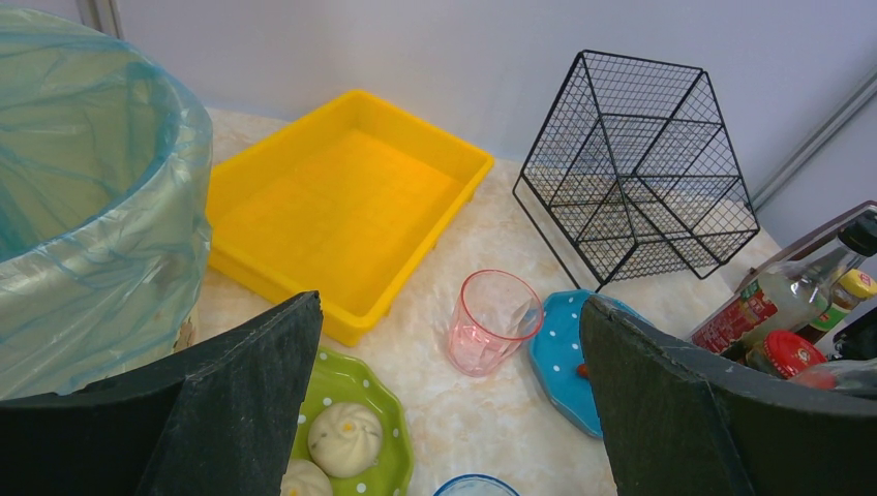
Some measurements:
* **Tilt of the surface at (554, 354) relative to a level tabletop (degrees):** 2
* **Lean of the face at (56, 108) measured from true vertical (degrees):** 7
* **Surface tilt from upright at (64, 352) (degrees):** 3
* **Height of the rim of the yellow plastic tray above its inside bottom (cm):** 6.1
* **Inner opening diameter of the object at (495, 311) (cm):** 7.5
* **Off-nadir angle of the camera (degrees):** 47
